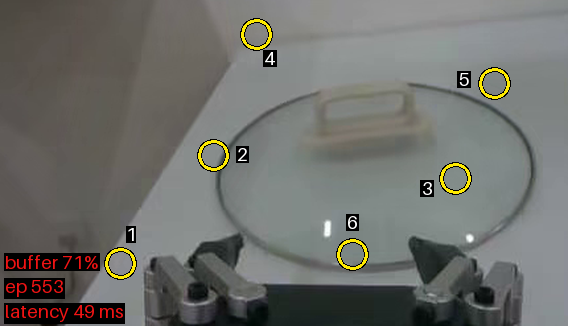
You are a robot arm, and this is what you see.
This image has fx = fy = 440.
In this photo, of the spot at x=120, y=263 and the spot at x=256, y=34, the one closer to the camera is the spot at x=120, y=263.
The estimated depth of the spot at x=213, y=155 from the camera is 45.9 cm.
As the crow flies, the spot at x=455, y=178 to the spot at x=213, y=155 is 24.0 cm.
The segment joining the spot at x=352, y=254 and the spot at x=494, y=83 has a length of 29.0 cm.
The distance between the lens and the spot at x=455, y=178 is 35.8 cm.
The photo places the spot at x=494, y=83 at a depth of 47.3 cm.
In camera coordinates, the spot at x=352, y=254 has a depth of 31.7 cm.
